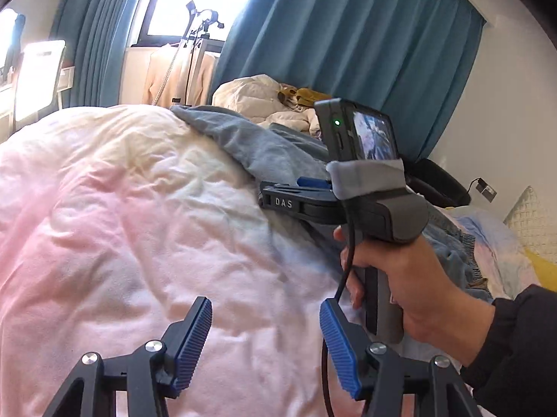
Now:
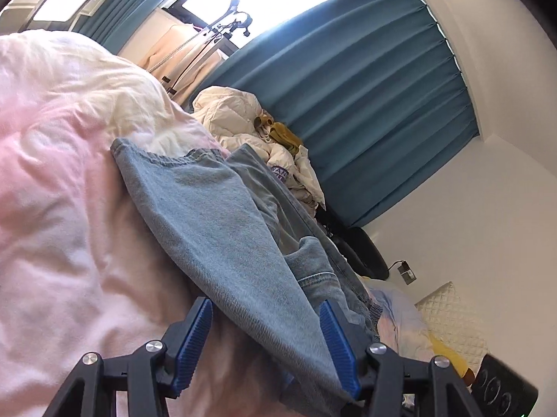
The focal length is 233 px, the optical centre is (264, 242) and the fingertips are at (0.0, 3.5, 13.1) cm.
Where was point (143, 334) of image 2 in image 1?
[219, 350]
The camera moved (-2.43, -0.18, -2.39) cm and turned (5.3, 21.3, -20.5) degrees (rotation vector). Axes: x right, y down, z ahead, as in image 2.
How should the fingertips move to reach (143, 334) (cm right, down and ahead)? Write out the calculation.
Match in image 1: (219, 350)
Lens distortion: too large to triangulate
Estimated depth ≈ 15.0 cm
Right of the camera ≈ -9.2 cm
Down from the camera ≈ 7.0 cm
Offset = (right, down, depth) − fingertips = (-9.2, 7.0, 15.0) − (0.0, 3.5, 13.1) = (-9.2, 3.5, 1.9) cm
If I closed now, would that point be between the fingertips? no
